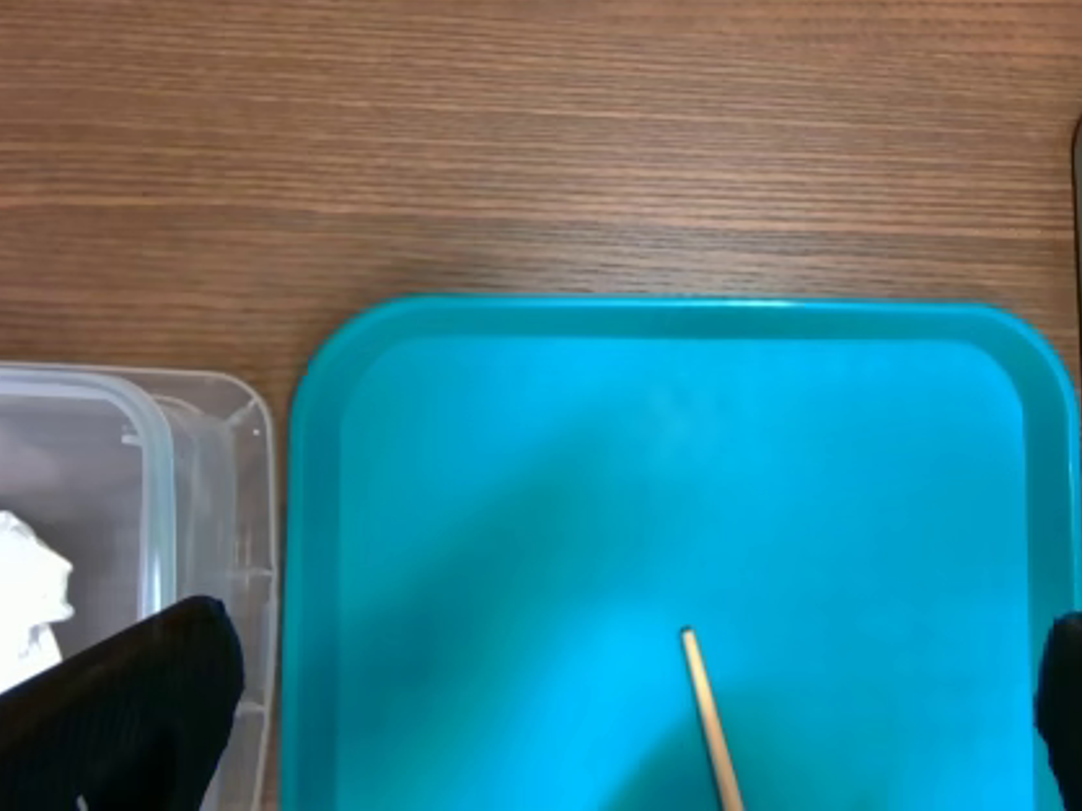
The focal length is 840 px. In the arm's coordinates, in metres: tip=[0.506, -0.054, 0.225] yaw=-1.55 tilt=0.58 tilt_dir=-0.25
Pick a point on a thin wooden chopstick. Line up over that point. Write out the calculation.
Thin wooden chopstick: pixel (687, 633)
Spot straight below the gripper: (532, 492)
Offset right in the picture ~ 0.059 m
Offset up in the picture ~ -0.052 m
Picture right, in the arm's axes = (cos(yaw), sin(yaw)) = (cos(-1.55), sin(-1.55)) = (0.021, -1.000)
Picture up, in the arm's axes = (-sin(yaw), cos(yaw)) = (1.000, 0.021)
Move = offset right * picture right + offset up * picture up = 0.059 * (0.021, -1.000) + (-0.052) * (1.000, 0.021) = (-0.051, -0.060) m
Target = tip + move = (0.506, -0.054) + (-0.051, -0.060) = (0.455, -0.114) m
Distance to move = sqrt((-0.051)**2 + (-0.060)**2) = 0.079 m
Lined up before the move (within 0.02 m)? 0.079 >= 0.02, so no
